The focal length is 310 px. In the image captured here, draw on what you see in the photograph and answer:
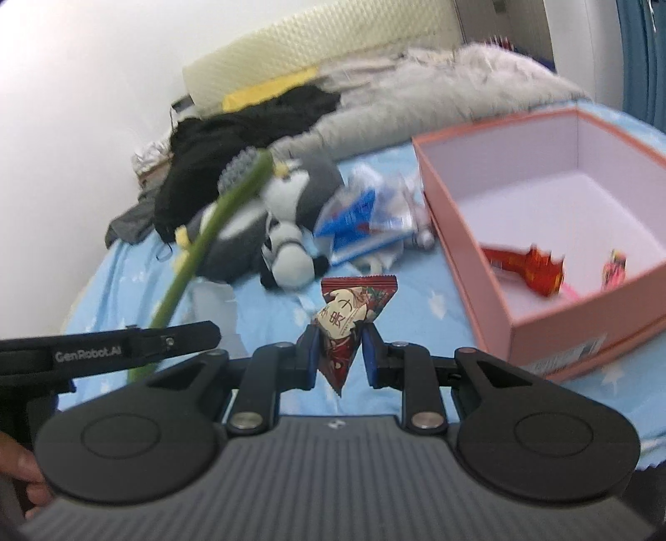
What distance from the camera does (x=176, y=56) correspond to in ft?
5.238

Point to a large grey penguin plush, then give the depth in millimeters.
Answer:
[291, 187], 481 millimeters

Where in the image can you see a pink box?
(490,265)

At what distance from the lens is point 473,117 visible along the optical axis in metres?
0.620

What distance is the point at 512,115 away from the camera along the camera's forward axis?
0.615 metres

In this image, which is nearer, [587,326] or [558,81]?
[587,326]

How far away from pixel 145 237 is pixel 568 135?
1086mm

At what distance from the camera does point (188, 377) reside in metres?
0.075

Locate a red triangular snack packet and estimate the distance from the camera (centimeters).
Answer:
[351,312], 14.2 centimeters

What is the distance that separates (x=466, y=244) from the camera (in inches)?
9.44

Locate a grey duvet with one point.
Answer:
[437, 91]

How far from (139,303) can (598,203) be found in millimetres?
860

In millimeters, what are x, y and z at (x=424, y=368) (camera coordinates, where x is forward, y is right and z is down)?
(81, 24, 31)

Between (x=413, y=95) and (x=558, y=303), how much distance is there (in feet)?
1.897

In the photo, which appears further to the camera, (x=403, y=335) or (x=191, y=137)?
(x=191, y=137)

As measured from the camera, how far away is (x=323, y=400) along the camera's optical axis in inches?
11.00

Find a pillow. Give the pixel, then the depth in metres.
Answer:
[316,46], 1.579 metres

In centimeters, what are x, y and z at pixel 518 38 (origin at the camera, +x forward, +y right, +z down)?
(139.7, 119.9, -146.4)

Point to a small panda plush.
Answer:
[287,257]

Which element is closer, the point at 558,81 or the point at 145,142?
the point at 558,81

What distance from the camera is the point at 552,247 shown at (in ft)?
1.059

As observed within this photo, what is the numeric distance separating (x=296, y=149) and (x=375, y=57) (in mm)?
1394

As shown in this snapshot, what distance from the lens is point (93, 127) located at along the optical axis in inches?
51.72
